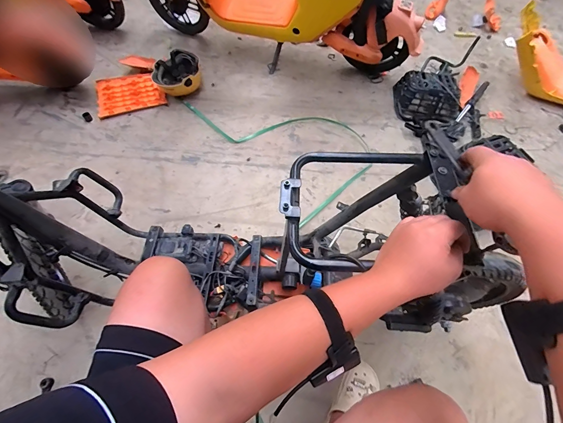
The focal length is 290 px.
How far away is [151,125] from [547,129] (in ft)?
6.51

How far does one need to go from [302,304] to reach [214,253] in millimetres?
507

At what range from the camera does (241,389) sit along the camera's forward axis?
26.1cm

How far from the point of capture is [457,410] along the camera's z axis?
1.400 feet

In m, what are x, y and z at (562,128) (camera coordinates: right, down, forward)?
(1.454, -0.431, 1.487)

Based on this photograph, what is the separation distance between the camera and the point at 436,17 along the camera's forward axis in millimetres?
2002

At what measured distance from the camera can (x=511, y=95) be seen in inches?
62.30

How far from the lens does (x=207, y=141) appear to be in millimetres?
1362

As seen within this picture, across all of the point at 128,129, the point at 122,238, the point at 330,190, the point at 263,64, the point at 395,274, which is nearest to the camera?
the point at 395,274

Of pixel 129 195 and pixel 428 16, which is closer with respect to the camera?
pixel 129 195

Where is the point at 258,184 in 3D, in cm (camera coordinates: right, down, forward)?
(-9.7, -11.6, 121.9)

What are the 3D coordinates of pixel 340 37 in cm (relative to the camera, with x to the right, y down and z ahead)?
(30.3, -89.9, 147.7)

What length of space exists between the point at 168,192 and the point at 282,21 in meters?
1.10

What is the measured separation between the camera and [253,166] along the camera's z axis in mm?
1292

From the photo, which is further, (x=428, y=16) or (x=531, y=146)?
(x=428, y=16)

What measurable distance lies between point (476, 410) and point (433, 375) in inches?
5.27

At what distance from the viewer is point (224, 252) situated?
32.39 inches

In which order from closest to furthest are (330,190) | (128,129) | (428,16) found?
(330,190) < (128,129) < (428,16)

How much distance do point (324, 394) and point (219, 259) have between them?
0.51 m

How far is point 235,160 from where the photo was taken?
130.4cm

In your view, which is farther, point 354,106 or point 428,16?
point 428,16

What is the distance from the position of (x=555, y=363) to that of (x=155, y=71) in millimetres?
1677

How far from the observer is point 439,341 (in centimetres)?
96.3
